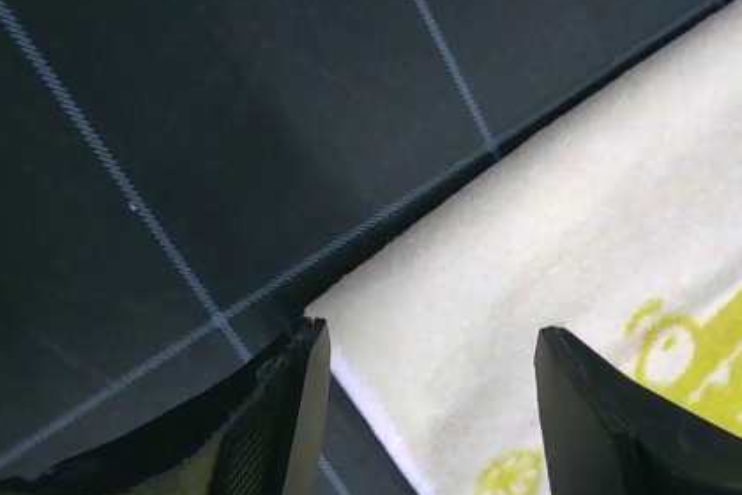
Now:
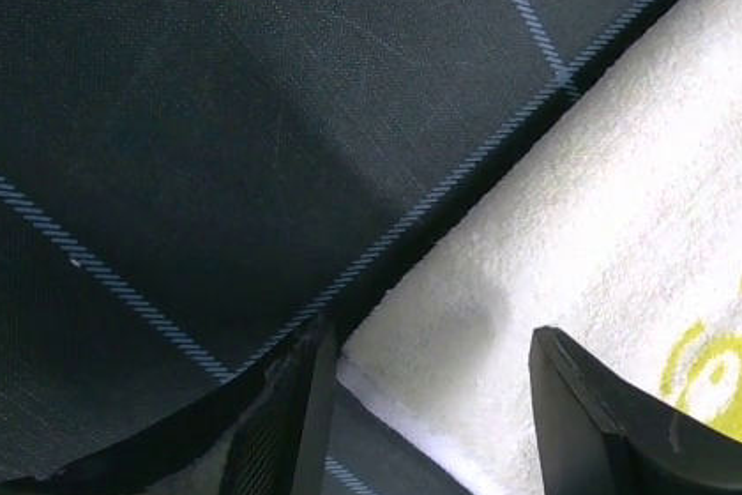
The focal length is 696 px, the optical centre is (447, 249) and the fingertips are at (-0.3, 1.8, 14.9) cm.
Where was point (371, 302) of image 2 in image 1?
[331, 280]
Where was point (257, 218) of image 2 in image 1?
[260, 202]
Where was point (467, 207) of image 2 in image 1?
[410, 223]
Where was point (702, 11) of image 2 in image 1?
[595, 112]
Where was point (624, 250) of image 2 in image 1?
[527, 278]
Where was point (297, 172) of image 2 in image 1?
[293, 177]
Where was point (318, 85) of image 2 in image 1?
[315, 120]
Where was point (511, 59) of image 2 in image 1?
[453, 125]
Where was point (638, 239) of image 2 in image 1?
[538, 272]
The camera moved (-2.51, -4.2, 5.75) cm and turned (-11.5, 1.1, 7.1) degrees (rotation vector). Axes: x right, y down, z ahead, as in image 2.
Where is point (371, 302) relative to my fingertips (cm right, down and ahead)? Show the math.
Same point in image 1: (331, 280)
Lens distortion: small
With the camera's turn undone = (331, 280) rotated by (11.5, -1.1, -7.1) degrees = (312, 155)
Disparity in y = 155 − 302 = -147 px
Pixels from centre = 155 − 249 = -94 px
Depth = (focal length × move down − pixels from centre × move ahead) / disparity = (696 × (-4.2) − (-94) × 5.75) / (-147) = (-2923.2 − (-540.5)) / (-147) = -2382.7 / (-147) = 16.2 cm
Right of the camera = (x − centre x) × depth / focal length = (371 − 447) × 16.2 / 696 = -1.8 cm
Down from the camera = (y − centre y) × depth / focal length = (302 − 249) × 16.2 / 696 = 1.2 cm
Offset = (right, down, depth) − fingertips = (-1.8, 1.2, 16.2) − (-0.3, 1.8, 14.9) = (-1.5, -0.6, 1.3) cm
If I closed now, would that point be between the fingertips? maybe
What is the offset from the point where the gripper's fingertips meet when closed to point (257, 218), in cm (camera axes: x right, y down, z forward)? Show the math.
Same point in image 1: (260, 202)
Lens distortion: small
With the camera's turn undone = (260, 202) rotated by (11.5, -1.1, -7.1) degrees = (226, 83)
Disparity in y = 83 − 218 = -135 px
Pixels from centre = 83 − 249 = -166 px
Depth = (focal length × move down − pixels from centre × move ahead) / disparity = (696 × (-4.2) − (-166) × 5.75) / (-135) = (-2923.2 − (-954.5)) / (-135) = -1968.7 / (-135) = 14.6 cm
Right of the camera = (x − centre x) × depth / focal length = (257 − 447) × 14.6 / 696 = -4.0 cm
Down from the camera = (y − centre y) × depth / focal length = (218 − 249) × 14.6 / 696 = -0.7 cm
Offset = (right, down, depth) − fingertips = (-4.0, -0.7, 14.6) − (-0.3, 1.8, 14.9) = (-3.7, -2.5, -0.3) cm
If I closed now, would that point be between the fingertips? no
